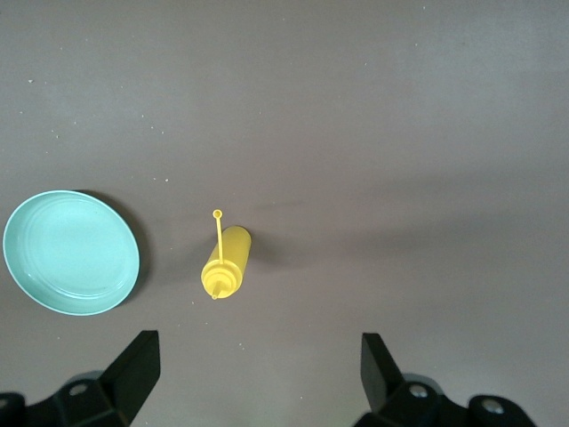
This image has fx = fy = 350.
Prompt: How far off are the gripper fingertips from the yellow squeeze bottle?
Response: 9.1 inches

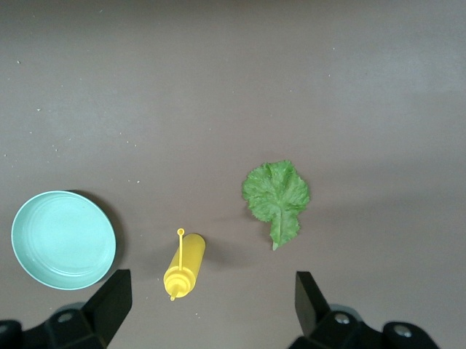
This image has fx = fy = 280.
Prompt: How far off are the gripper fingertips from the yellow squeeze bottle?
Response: 10.4 inches

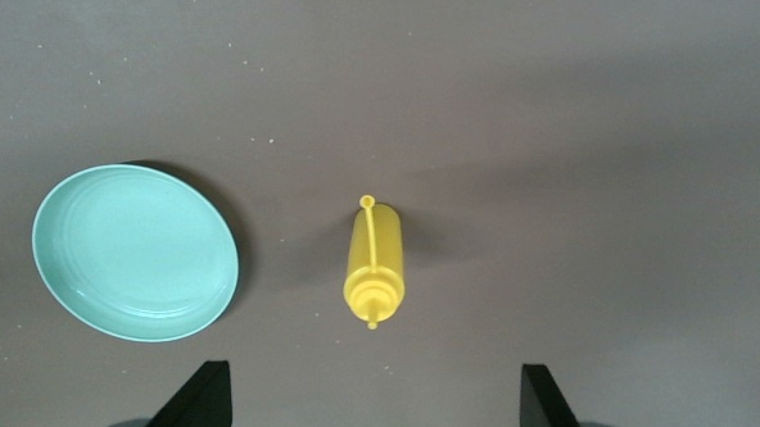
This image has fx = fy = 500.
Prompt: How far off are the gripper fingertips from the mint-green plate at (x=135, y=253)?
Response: 17.7 inches

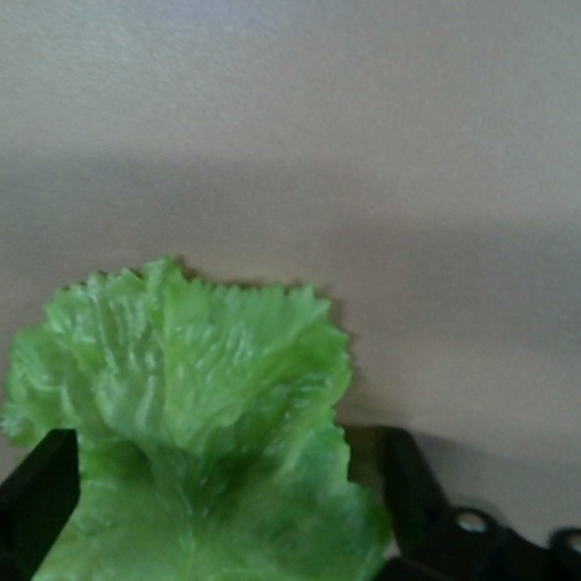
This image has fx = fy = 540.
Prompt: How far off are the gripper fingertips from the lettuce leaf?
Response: 1.7 inches

